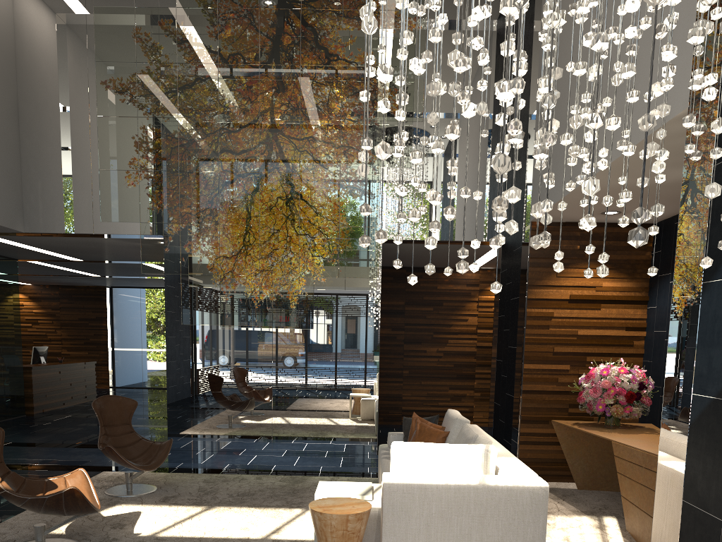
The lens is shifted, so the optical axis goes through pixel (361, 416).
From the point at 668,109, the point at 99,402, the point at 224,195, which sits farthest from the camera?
the point at 224,195

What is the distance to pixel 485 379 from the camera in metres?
10.9

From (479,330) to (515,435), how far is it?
4.34 metres

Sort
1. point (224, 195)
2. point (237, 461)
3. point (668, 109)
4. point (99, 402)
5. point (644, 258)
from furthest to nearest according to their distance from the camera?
point (237, 461), point (224, 195), point (644, 258), point (99, 402), point (668, 109)

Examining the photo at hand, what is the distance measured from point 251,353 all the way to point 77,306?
35.9 feet

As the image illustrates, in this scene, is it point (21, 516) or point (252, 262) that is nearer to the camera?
point (21, 516)

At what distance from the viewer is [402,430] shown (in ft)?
34.1

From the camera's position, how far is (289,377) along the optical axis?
801cm

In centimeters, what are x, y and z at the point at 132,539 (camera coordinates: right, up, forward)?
(-172, -92, 459)

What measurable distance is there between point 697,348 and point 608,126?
1.51 meters

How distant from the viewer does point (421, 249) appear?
8.56 m

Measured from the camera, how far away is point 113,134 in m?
6.77

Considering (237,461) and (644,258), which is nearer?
(644,258)

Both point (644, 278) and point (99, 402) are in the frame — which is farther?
point (644, 278)

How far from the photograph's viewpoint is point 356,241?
688 cm

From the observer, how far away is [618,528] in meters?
5.10

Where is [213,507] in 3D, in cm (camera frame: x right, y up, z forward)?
(-133, -81, 549)

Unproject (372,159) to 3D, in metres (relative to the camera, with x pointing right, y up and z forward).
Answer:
(0.13, 2.86, 6.76)

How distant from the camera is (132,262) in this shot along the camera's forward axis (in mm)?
10948

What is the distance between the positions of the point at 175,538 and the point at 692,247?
390 centimetres

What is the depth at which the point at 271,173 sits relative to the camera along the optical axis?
22.3ft

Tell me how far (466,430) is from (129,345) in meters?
14.4

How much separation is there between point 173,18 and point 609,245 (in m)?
5.30
